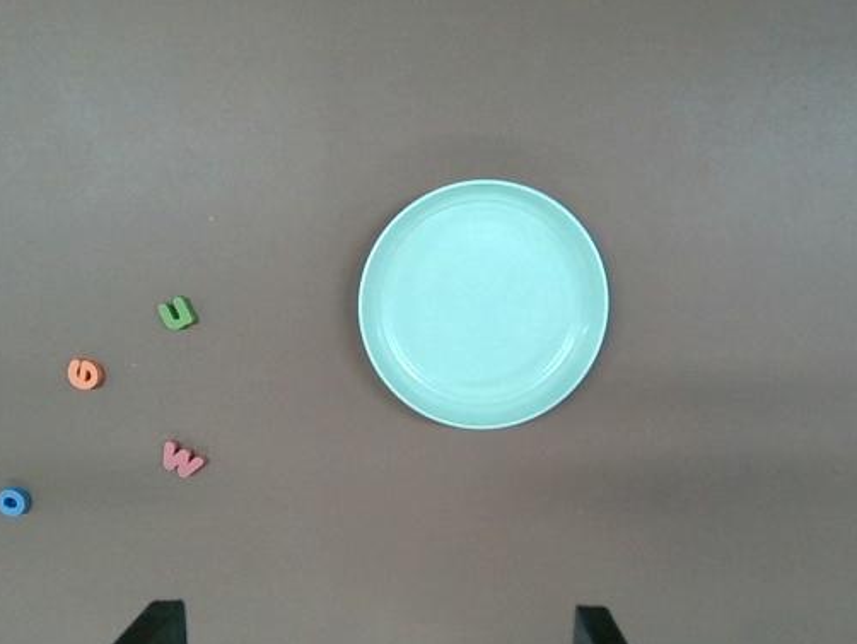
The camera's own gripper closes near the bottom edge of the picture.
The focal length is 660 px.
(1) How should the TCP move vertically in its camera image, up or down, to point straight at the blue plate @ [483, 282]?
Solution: up
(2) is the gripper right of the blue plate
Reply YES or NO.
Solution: NO
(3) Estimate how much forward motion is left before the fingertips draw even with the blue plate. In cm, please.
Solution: about 39.0cm
